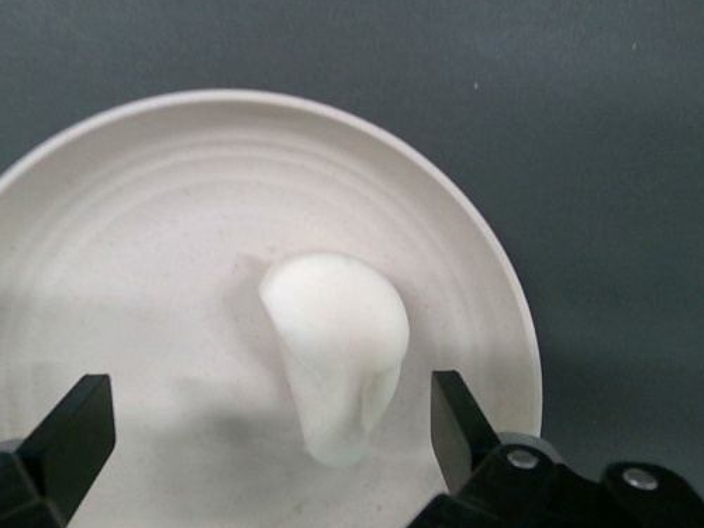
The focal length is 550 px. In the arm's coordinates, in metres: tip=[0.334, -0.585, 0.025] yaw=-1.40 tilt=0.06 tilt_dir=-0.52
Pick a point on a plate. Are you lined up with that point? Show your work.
Plate: at (107, 279)
Going straight down, the gripper lands at: (276, 374)
Offset right in the picture ~ -0.056 m
Offset up in the picture ~ 0.036 m
Picture right, in the arm's axes = (cos(yaw), sin(yaw)) = (cos(-1.40), sin(-1.40)) = (0.170, -0.985)
Picture up, in the arm's axes = (-sin(yaw), cos(yaw)) = (0.985, 0.170)
Move = offset right * picture right + offset up * picture up = -0.056 * (0.170, -0.985) + 0.036 * (0.985, 0.170) = (0.026, 0.061) m
Target = tip + move = (0.334, -0.585) + (0.026, 0.061) = (0.360, -0.524) m
Distance to move = sqrt(0.026**2 + 0.061**2) = 0.066 m
Lined up (within 0.02 m)? 0.066 >= 0.02, so no
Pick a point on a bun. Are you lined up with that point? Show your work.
Bun: at (334, 355)
Going straight down, the gripper lands at: (276, 374)
Offset right in the picture ~ 0.020 m
Offset up in the picture ~ 0.010 m
Picture right, in the arm's axes = (cos(yaw), sin(yaw)) = (cos(-1.40), sin(-1.40)) = (0.170, -0.985)
Picture up, in the arm's axes = (-sin(yaw), cos(yaw)) = (0.985, 0.170)
Move = offset right * picture right + offset up * picture up = 0.020 * (0.170, -0.985) + 0.010 * (0.985, 0.170) = (0.013, -0.018) m
Target = tip + move = (0.334, -0.585) + (0.013, -0.018) = (0.347, -0.603) m
Distance to move = sqrt(0.013**2 + (-0.018)**2) = 0.022 m
Lined up (within 0.02 m)? 0.022 >= 0.02, so no
